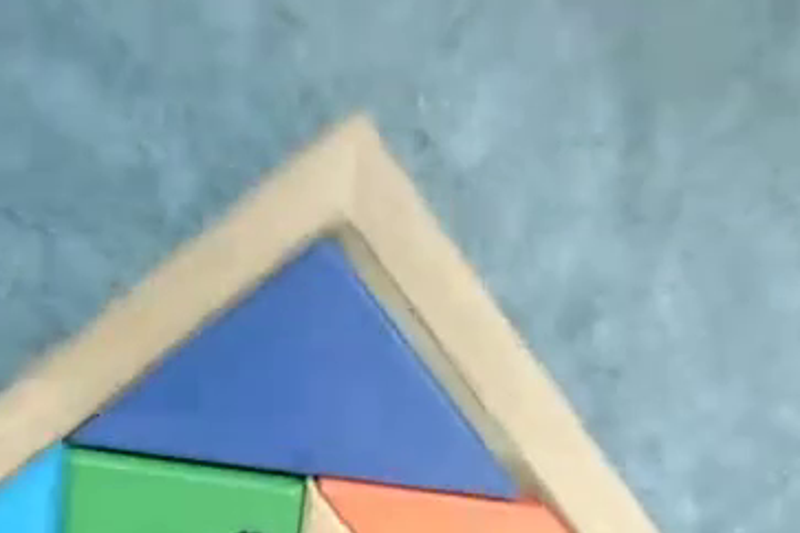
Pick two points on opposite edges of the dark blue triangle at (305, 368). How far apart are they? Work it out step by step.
Real size ≈ 3.5 cm
Opposite edges: (294, 471), (319, 242)
Apparent size = √((319 - 294)² + (471 - 242)²) = 230 px
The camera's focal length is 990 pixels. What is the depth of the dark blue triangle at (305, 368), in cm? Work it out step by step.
Distance = focal length · real size / apparent size = 990 · 3.5 / 230 = 15.1 cm
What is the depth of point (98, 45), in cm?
14.3
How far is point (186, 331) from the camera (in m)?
0.147
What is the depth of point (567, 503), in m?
0.151
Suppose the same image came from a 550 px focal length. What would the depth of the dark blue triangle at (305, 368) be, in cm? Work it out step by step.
Distance = focal length · real size / apparent size = 550 · 3.5 / 230 = 8.4 cm
